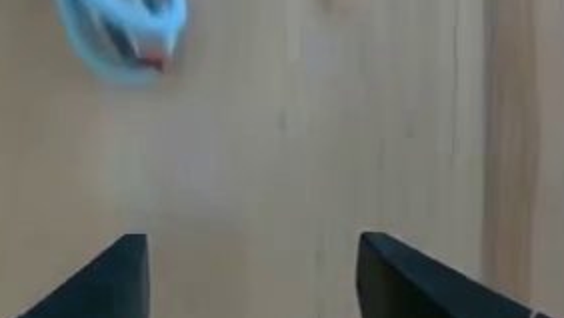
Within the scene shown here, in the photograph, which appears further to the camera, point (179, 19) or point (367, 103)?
point (367, 103)

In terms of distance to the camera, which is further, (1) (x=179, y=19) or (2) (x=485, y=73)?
(2) (x=485, y=73)

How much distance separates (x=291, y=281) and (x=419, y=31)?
0.205 ft

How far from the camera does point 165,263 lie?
147mm

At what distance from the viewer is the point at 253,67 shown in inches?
5.85

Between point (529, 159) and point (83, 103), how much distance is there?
3.95 inches

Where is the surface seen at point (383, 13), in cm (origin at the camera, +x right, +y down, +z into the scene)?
(2.2, -3.3, 14.9)

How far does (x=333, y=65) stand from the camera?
0.149m

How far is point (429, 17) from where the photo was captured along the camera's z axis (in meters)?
0.149

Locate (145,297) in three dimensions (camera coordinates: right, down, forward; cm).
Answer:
(-2.0, 2.0, 9.3)

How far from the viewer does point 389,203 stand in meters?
0.148

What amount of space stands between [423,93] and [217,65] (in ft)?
0.152

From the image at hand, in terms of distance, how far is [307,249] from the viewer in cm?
14.7

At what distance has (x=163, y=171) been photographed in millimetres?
147

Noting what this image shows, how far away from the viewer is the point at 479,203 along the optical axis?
148 millimetres

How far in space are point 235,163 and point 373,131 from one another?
31 millimetres

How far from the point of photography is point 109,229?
5.78 inches

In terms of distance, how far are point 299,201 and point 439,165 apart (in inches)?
1.24

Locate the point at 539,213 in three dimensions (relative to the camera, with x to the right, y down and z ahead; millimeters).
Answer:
(55, 12, 148)
